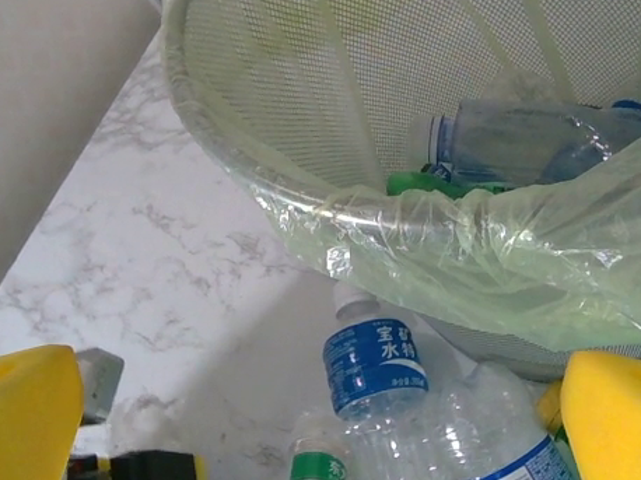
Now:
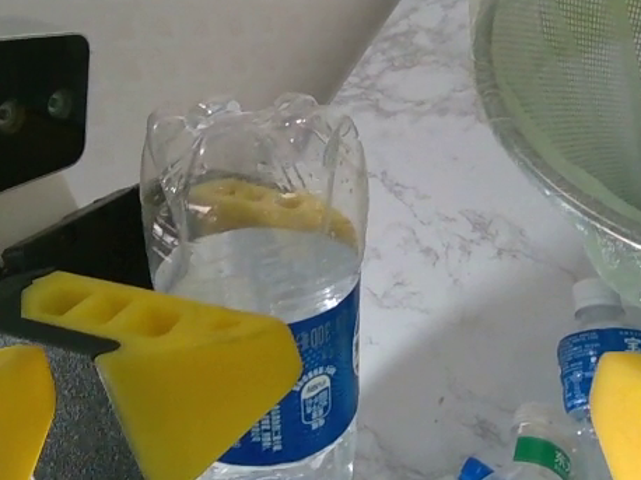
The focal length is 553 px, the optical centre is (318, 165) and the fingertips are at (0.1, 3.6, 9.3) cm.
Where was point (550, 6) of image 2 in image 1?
[255, 4]
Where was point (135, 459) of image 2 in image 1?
out of view
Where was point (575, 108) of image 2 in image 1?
[297, 106]
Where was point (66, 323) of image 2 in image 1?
out of view
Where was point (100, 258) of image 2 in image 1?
out of view
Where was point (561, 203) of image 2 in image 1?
[241, 179]
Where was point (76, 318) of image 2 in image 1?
out of view
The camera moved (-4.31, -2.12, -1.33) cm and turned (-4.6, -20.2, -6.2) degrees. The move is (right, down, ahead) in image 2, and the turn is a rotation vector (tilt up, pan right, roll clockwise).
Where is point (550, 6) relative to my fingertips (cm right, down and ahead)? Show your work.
In image 1: (255, 4)
Lens distortion: small
With the camera's turn undone = (255, 4) rotated by (4.6, 20.2, 6.2) degrees = (475, -46)
Disparity in x = 475 − 550 = -75 px
Pixels from centre = 475 − 318 = 157 px
Depth = (focal length × move right − pixels from centre × move ahead) ÷ disparity = (553 × (-4.31) − 157 × (-1.33)) ÷ (-75) = (-2383.43 − (-208.81)) ÷ (-75) = -2174.62 ÷ (-75) = 29.0 cm
Right of the camera = (x − centre x) × depth ÷ focal length = (550 − 318) × 29.0 ÷ 553 = 12.2 cm
Down from the camera = (y − centre y) × depth ÷ focal length = (6 − 165) × 29.0 ÷ 553 = -8.3 cm
From the fingertips = (right, down, depth) − fingertips = (12.2, -8.3, 29.0) − (0.1, 3.6, 9.3) = (12.1, -11.9, 19.7) cm
Would closing now pinch that exact spot? no
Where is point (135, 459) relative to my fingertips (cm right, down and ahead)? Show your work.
In image 1: out of view, so can't triangulate
Depth by eye ≈ 10.6 cm
Right of the camera = (x − centre x) × depth ÷ focal length = (135 − 318) × 10.6 ÷ 553 = -3.5 cm
Down from the camera = (y − centre y) × depth ÷ focal length = (459 − 165) × 10.6 ÷ 553 = 5.6 cm
From the fingertips = (right, down, depth) − fingertips = (-3.5, 5.6, 10.6) − (0.1, 3.6, 9.3) = (-3.6, 2.0, 1.3) cm
Would closing now pinch that exact spot? no
